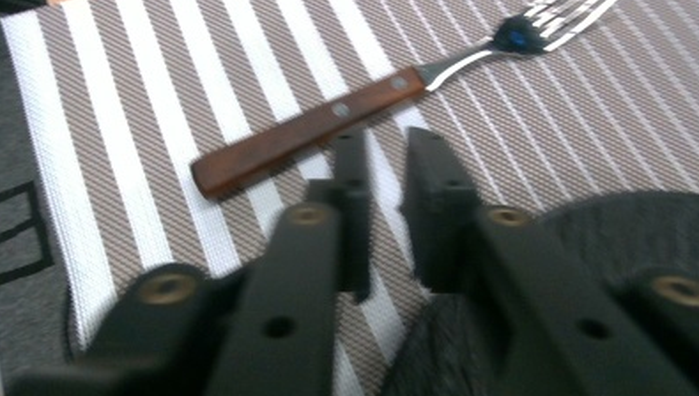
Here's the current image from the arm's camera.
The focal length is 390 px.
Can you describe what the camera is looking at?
A fork rests on a placemat, with a dark rounded textured item at the lower right. The black jaws of a gripper reach in from the bottom of the view, and a grey surface shows along the left edge.

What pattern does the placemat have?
White and brownish-grey stripes

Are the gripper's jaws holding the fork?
No, the fork is lying free beyond the jaws.

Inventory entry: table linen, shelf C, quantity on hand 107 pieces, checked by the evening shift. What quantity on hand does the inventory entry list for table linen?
107 pieces

How far apart are the dark round woven mat near (657, 230) and the fork near (312, 131) in real space, point to point? (in cm)
12.5

